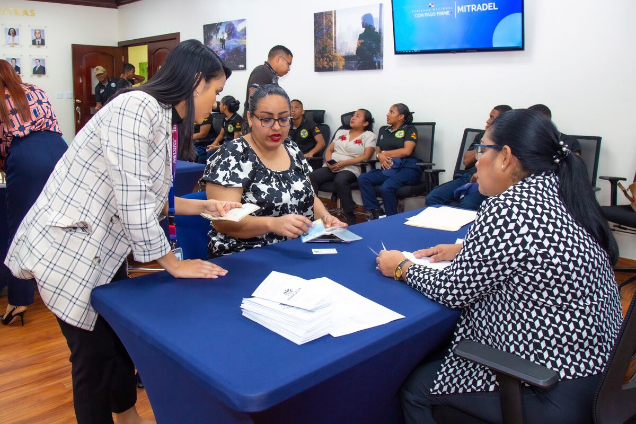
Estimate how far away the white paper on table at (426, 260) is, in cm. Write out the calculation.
Edges: (401, 252), (450, 264)
Actual size ≈ 16.8 cm
Size in pixels = sqrt((450 - 401)^2 + (264 - 252)^2) = 50 px
Focal length ≈ 510 px
Distance = focal length * actual size / size in pixels = 510 * 16.8 / 50 = 171.4 cm
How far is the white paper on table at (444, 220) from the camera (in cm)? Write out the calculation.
Edges: (404, 223), (476, 212)
Actual size ≈ 32.8 cm
Size in pixels = sqrt((476 - 404)^2 + (223 - 212)^2) = 73 px
Distance = focal length * actual size / size in pixels = 510 * 32.8 / 73 = 229.2 cm
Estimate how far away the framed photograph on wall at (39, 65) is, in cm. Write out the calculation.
Edges: (39, 58), (39, 75)
Actual size ≈ 30.9 cm
Size in pixels = 75 - 58 = 17 px
Distance = focal length * actual size / size in pixels = 510 * 30.9 / 17 = 927.0 cm
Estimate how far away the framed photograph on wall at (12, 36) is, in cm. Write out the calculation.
Edges: (11, 26), (11, 46)
Actual size ≈ 32.4 cm
Size in pixels = 46 - 26 = 20 px
Distance = focal length * actual size / size in pixels = 510 * 32.4 / 20 = 826.2 cm
